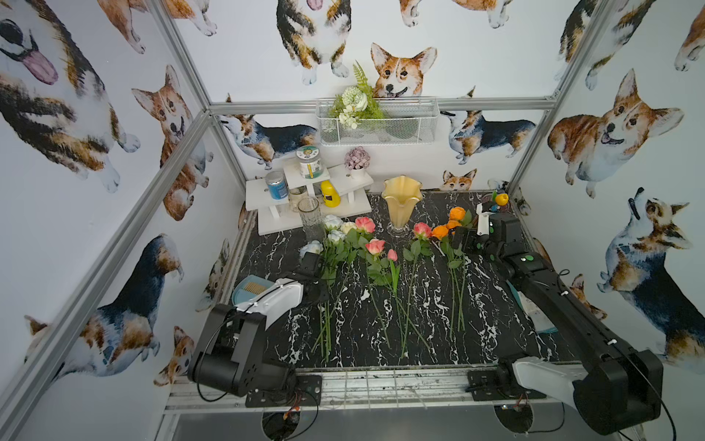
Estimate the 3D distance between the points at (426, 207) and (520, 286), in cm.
66.3
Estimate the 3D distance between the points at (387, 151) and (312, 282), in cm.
65.0
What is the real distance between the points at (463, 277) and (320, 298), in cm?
49.9
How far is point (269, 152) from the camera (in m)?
1.11
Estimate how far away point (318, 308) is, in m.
0.91
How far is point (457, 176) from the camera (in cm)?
123.4
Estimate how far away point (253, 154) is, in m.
1.11
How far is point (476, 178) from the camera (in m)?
1.23
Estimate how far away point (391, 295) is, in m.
0.93
